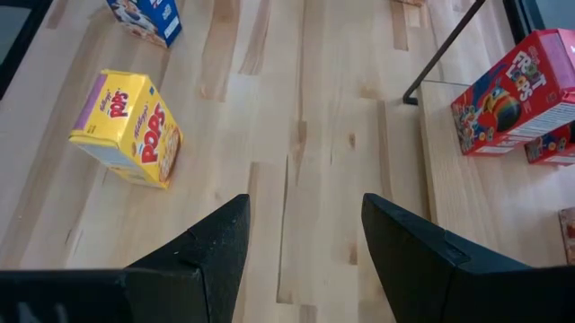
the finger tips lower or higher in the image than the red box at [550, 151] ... lower
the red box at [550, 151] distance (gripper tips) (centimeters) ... 34
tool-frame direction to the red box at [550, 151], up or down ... down
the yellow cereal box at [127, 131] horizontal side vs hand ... left
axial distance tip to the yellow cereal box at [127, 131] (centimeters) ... 13
